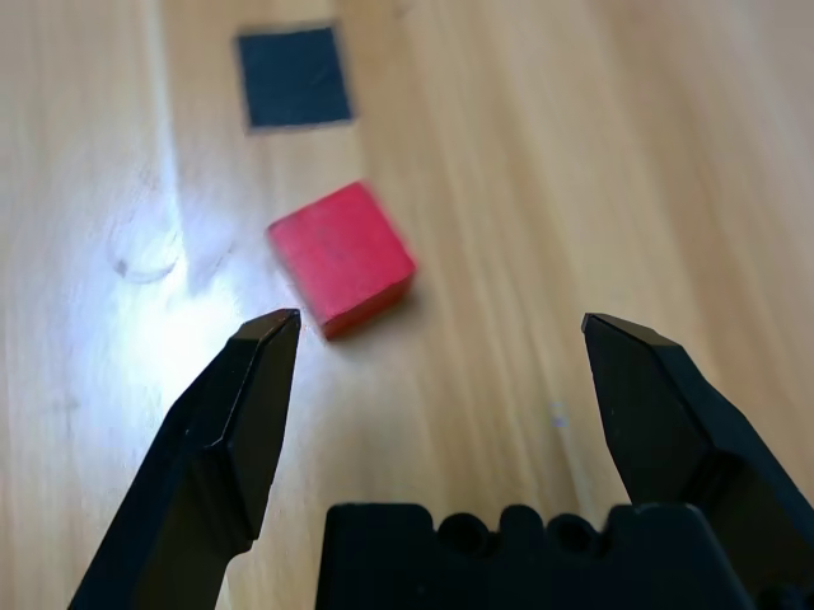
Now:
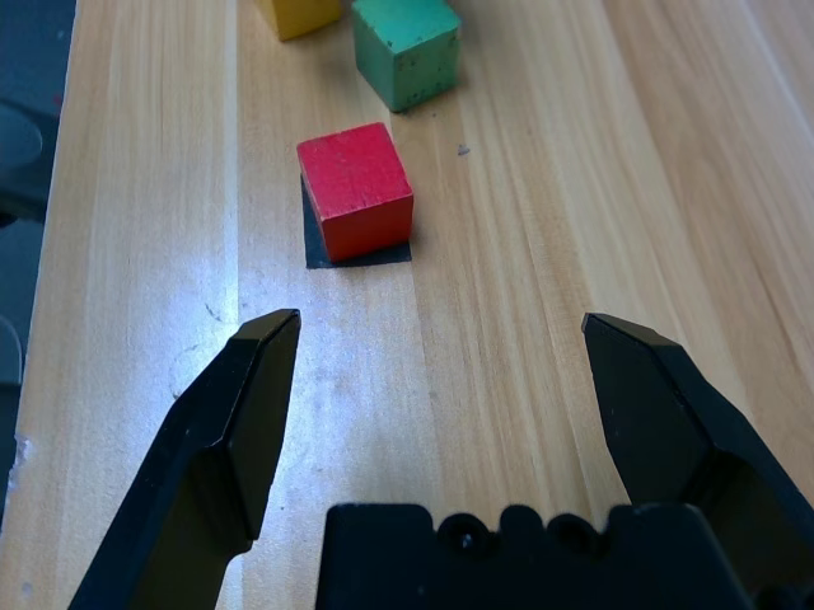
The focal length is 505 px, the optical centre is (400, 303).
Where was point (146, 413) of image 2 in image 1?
[84, 287]
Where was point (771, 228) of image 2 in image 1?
[701, 85]
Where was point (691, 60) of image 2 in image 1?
out of view
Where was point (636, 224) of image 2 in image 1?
[576, 82]
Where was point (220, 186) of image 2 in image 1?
[137, 46]
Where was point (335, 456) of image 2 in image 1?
hidden
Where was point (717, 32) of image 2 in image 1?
out of view
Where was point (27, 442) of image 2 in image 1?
out of view
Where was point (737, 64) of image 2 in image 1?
out of view
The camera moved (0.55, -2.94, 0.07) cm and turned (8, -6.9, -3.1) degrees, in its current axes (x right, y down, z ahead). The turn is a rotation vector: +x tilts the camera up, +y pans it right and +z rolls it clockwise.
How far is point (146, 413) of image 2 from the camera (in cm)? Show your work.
In image 1: (84, 287)
Lens distortion: small
Without the rotation = (84, 287) rotated by (-8, 6.9, 3.1) degrees = (162, 342)
Shift in y = 342 - 413 = -71 px
Pixels from centre = 342 - 303 = 39 px
Depth = (focal length · move down - pixels from centre · move ahead) / shift = (505 · (-2.94) - 39 · 0.07) / (-71) = (-1484.7 - 2.73) / (-71) = -1487.43 / (-71) = 20.9 cm
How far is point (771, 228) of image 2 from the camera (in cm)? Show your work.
In image 1: (701, 85)
Lens distortion: small
Without the rotation = (701, 85) rotated by (-8, 6.9, 3.1) degrees = (783, 169)
Shift in y = 169 - 228 = -59 px
Pixels from centre = 169 - 303 = -134 px
Depth = (focal length · move down - pixels from centre · move ahead) / shift = (505 · (-2.94) - (-134) · 0.07) / (-59) = (-1484.7 - (-9.38)) / (-59) = -1475.32 / (-59) = 25.0 cm
